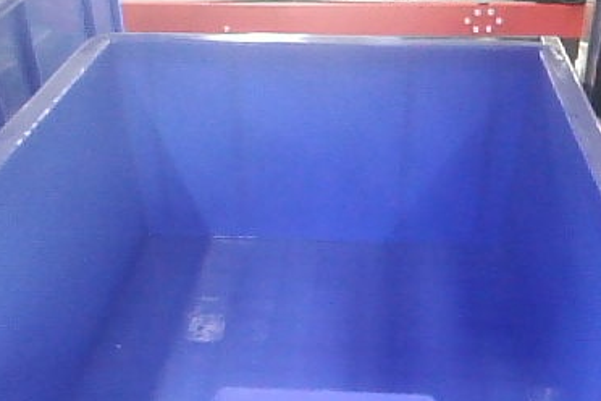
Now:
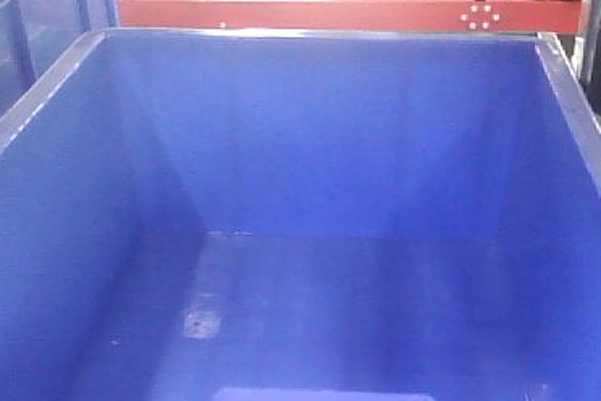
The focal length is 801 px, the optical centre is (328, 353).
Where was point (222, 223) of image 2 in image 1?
[225, 227]
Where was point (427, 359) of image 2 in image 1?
[430, 363]
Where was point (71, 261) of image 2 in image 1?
[76, 265]
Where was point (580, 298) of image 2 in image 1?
[584, 303]
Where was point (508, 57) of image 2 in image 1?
[511, 62]
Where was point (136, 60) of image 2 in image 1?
[141, 65]
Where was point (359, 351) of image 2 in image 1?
[363, 355]
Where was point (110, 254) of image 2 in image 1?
[114, 258]
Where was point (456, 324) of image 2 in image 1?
[459, 328]
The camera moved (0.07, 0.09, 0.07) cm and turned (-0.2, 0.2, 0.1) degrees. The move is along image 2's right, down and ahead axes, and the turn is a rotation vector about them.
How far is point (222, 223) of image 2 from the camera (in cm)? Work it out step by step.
In image 1: (225, 227)
Lens distortion: small
Without the rotation = (225, 227) rotated by (0.2, -0.2, -0.1) degrees = (222, 224)
Shift in y = 224 − 223 = 1 px, too small to triangulate
Depth by eye ≈ 68.8 cm
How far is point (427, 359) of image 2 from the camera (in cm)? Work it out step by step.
In image 1: (430, 363)
Lens distortion: small
Without the rotation = (430, 363) rotated by (0.2, -0.2, -0.1) degrees = (427, 360)
Shift in y = 360 − 359 = 1 px, too small to triangulate
Depth by eye ≈ 56.1 cm
